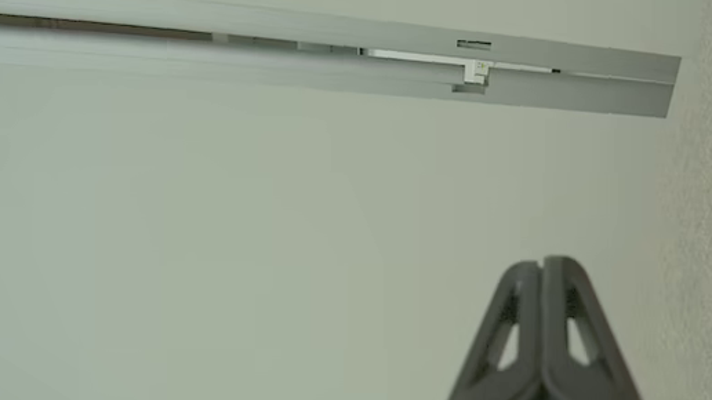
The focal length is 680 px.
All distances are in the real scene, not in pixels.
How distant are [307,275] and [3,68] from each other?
396 millimetres

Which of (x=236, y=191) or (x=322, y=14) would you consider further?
(x=236, y=191)

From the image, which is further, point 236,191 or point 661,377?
point 236,191

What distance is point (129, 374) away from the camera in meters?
1.04

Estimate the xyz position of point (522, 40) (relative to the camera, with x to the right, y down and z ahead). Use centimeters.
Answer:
(17.2, -16.7, 69.8)

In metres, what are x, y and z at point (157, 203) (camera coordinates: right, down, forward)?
(-0.228, 0.006, 0.883)

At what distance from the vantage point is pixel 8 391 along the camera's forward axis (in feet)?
3.58

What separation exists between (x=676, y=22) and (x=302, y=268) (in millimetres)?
537

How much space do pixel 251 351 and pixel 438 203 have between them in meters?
0.36

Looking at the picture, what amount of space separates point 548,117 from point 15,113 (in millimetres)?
587

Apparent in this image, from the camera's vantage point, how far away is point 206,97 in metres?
0.80

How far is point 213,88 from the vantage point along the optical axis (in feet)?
2.60

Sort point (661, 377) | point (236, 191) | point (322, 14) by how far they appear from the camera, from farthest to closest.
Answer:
1. point (236, 191)
2. point (322, 14)
3. point (661, 377)

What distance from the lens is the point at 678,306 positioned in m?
0.34

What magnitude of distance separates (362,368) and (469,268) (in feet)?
0.77

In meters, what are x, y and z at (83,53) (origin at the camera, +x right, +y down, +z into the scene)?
(-0.276, -0.152, 0.794)

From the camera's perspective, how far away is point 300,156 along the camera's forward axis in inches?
32.23

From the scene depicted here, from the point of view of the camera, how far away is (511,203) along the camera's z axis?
31.89 inches

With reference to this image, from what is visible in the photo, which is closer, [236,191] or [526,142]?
[526,142]

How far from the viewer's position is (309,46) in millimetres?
750

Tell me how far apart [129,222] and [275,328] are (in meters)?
0.23

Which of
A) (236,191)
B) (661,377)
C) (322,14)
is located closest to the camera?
(661,377)

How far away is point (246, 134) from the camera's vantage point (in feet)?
2.68
